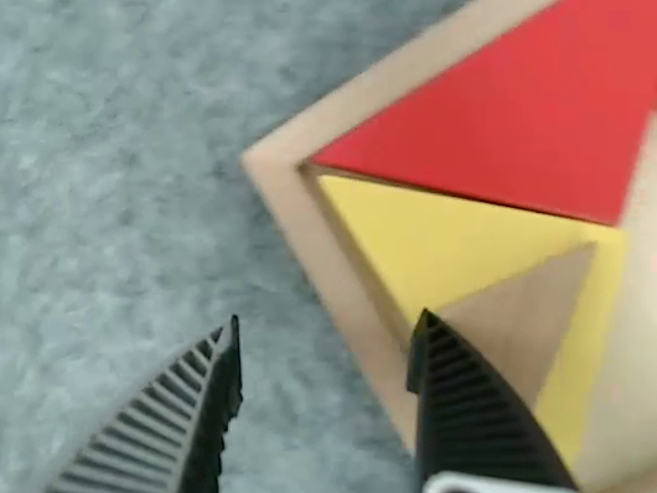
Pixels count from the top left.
Question: how far is the tray at column 303, row 221 from the surface at column 641, row 114 in real life
A. 14.7 cm B. 7.9 cm C. 4.2 cm
Answer: B

Question: how far is the surface at column 14, row 136 from the surface at column 625, row 8 in real life
A. 16.0 cm B. 22.8 cm
Answer: A

Question: how far is the surface at column 191, row 213 from the surface at column 570, row 134 in real life
A. 9.5 cm B. 14.9 cm
Answer: A

Question: how far is the surface at column 342, row 193 from the surface at column 241, row 162 in real life
A. 3.2 cm B. 5.8 cm
Answer: A

Question: Does the gap between the lens and the surface at column 14, row 136 exceed 8 cm?
A. Yes B. No
Answer: A

Question: Compute the depth of the tray at column 303, row 221 in camera coordinates.
A. 3.3 cm B. 13.8 cm C. 6.7 cm D. 28.3 cm
Answer: B

Question: What depth would a depth sensor at the camera report for the surface at column 241, row 162?
A. 26.8 cm B. 14.9 cm C. 8.3 cm D. 48.3 cm
Answer: B

